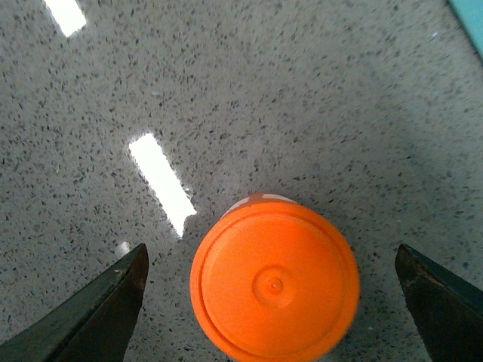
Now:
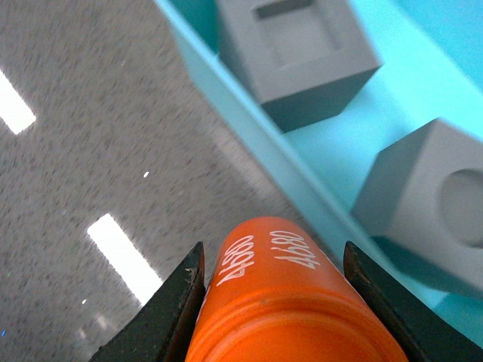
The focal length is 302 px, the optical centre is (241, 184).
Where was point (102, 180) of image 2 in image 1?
[204, 39]
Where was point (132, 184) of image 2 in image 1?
[251, 52]
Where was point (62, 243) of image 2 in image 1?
[137, 128]
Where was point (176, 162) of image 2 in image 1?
[326, 26]
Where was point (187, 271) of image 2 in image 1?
on the gripper
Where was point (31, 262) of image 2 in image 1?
[91, 148]
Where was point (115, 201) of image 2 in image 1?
[221, 75]
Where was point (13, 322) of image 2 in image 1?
[65, 228]
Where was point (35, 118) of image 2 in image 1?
out of view
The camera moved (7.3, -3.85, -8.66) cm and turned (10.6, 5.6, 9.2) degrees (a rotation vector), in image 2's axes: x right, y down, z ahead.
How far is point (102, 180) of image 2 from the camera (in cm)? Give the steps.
Match in image 1: (204, 39)
Lens distortion: small
With the camera's turn undone = (204, 39) rotated by (-10.6, -5.6, -9.2) degrees = (160, 110)
Parallax in y = 110 − 180 = -70 px
Pixels from centre = 110 − 184 = -74 px
Depth = (focal length × move down − pixels from centre × move ahead) ÷ parallax = (302 × (-3.85) − (-74) × (-8.66)) ÷ (-70) = (-1162.7 − 640.84) ÷ (-70) = -1803.54 ÷ (-70) = 25.8 cm
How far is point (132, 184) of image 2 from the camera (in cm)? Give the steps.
Match in image 1: (251, 52)
Lens distortion: small
With the camera's turn undone = (251, 52) rotated by (-10.6, -5.6, -9.2) degrees = (206, 116)
Parallax in x = 206 − 132 = 74 px
Pixels from centre = 206 − 241 = -35 px
Depth = (focal length × move right − pixels from centre × move ahead) ÷ parallax = (302 × 7.3 − (-35) × (-8.66)) ÷ 74 = (2204.6 − 303.1) ÷ 74 = 1901.5 ÷ 74 = 25.7 cm
